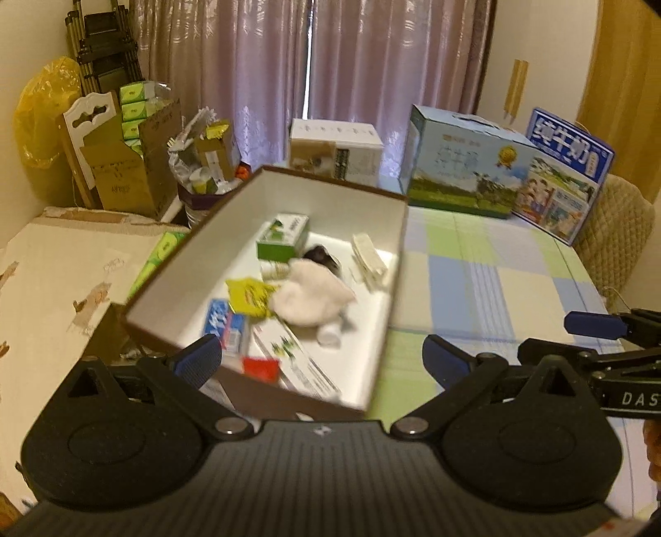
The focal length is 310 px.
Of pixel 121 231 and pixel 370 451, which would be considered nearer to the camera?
pixel 370 451

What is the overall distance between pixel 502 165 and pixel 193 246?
1.939 feet

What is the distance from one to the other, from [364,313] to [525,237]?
1.513 ft

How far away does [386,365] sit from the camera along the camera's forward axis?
35.7 centimetres

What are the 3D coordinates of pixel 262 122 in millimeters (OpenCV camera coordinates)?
(-315, -729, 1473)

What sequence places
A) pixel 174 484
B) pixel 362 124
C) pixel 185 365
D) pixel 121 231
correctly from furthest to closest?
pixel 121 231 → pixel 362 124 → pixel 185 365 → pixel 174 484

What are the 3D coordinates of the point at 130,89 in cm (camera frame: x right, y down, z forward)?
(-79.9, -71.7, 94.7)

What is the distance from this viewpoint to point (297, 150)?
54.0 cm

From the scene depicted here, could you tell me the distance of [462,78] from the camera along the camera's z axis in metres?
1.120

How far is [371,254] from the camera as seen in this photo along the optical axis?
1.451 ft

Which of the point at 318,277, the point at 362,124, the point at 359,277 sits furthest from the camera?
the point at 362,124

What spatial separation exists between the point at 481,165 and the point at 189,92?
149.2 centimetres

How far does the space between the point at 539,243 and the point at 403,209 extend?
0.403m

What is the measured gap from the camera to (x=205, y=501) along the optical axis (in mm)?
37

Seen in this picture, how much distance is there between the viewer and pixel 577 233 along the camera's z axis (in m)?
0.554

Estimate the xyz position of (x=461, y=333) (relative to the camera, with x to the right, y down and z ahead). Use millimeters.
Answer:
(197, 100, 398)

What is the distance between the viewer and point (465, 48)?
101.5 centimetres

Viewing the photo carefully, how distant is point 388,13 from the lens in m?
1.023

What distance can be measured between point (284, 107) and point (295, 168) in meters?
1.027

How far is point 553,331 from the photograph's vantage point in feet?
1.316

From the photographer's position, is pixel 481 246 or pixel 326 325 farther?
pixel 481 246

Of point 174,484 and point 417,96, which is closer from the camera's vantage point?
point 174,484

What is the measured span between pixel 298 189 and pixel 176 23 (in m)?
1.467
